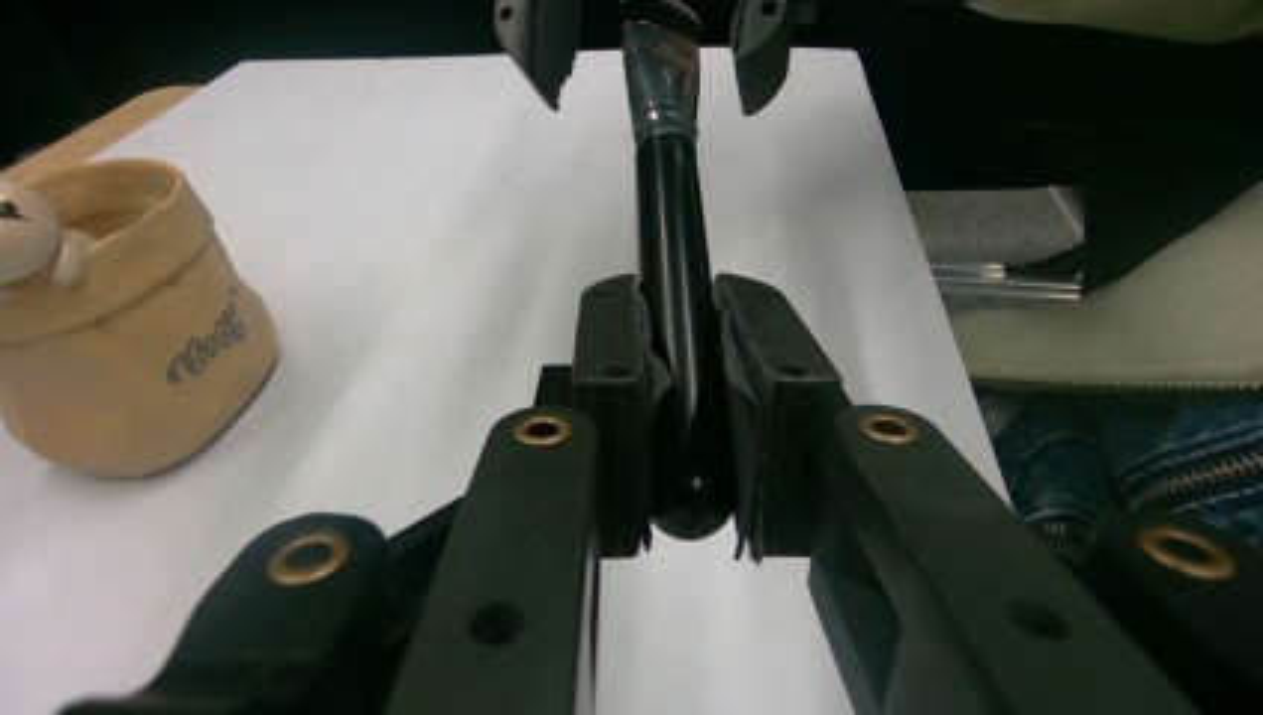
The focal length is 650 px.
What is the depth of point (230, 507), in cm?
20.9
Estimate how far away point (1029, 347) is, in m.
0.27
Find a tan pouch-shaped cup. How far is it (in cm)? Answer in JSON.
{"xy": [138, 350], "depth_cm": 19.6}
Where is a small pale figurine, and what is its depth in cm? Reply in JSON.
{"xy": [40, 245], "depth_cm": 16.5}
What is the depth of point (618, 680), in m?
0.16
